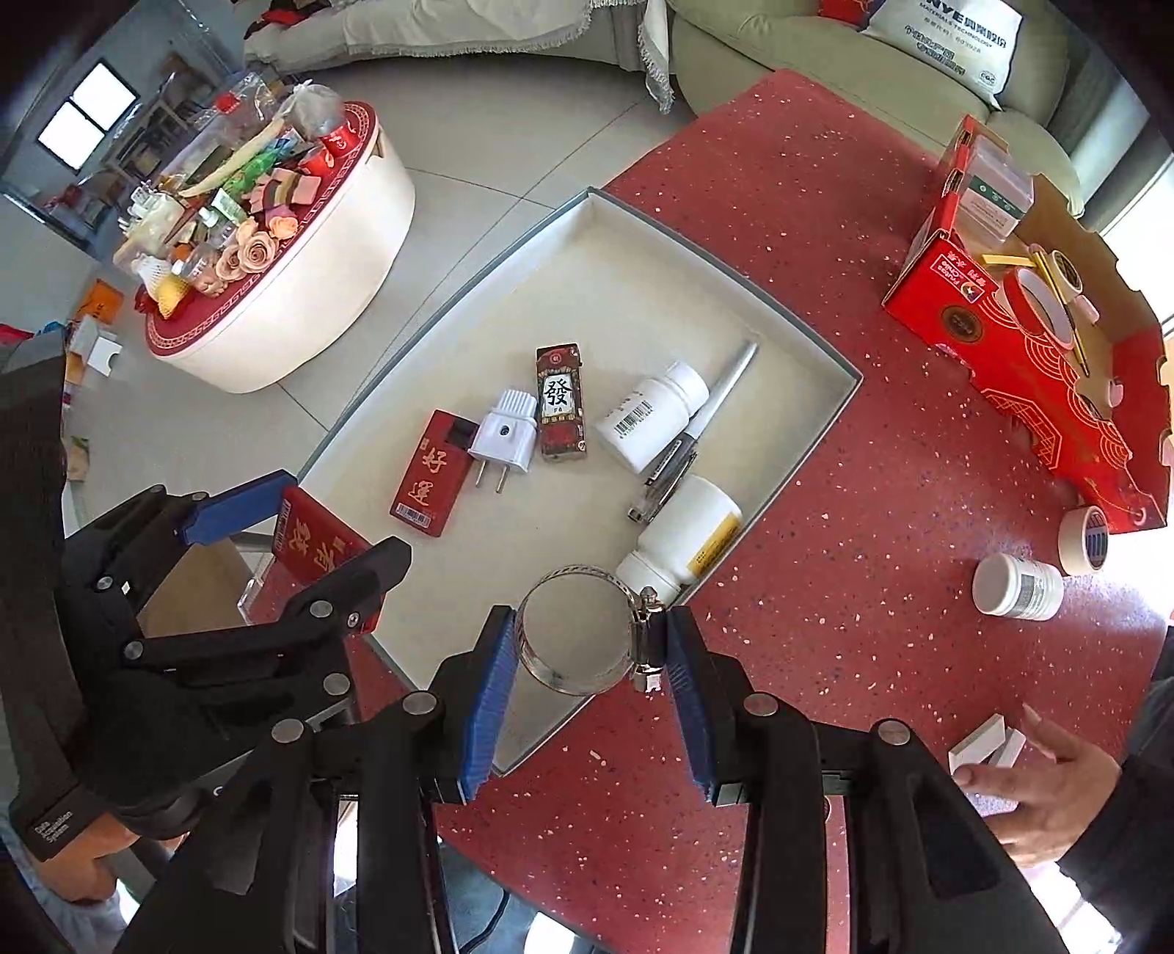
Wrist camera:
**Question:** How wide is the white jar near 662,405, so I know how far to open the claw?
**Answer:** ~1.2 inches

